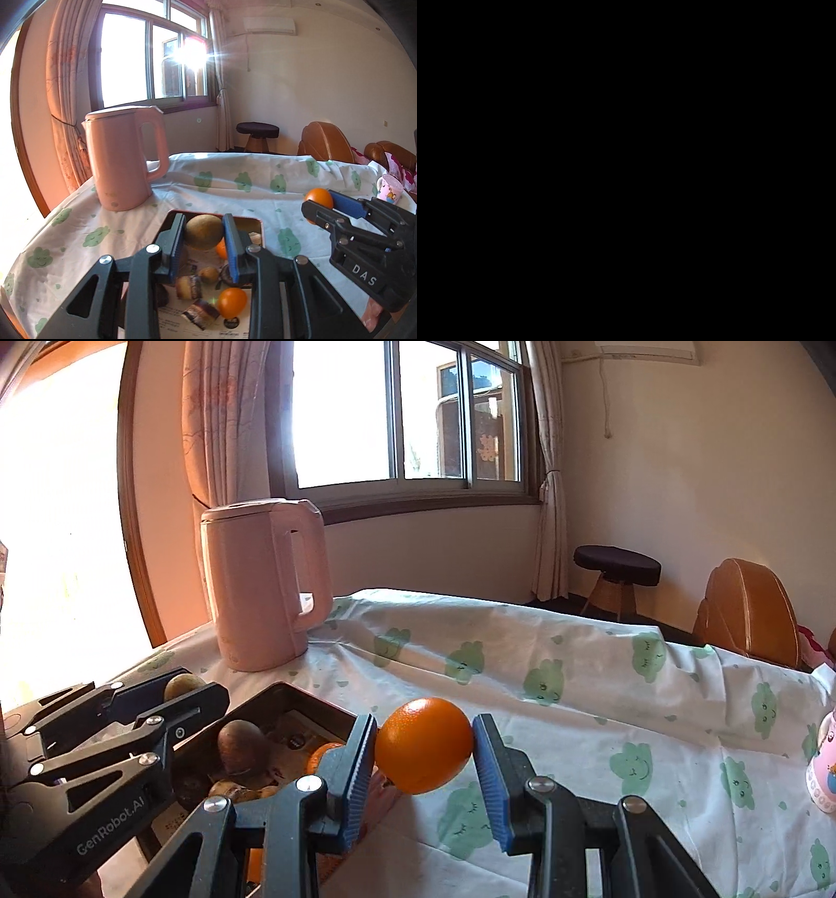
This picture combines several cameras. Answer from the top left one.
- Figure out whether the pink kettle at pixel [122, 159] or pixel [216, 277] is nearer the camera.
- pixel [216, 277]
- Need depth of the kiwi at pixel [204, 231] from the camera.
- 10.1 centimeters
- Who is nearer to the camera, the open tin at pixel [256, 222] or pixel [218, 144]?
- the open tin at pixel [256, 222]
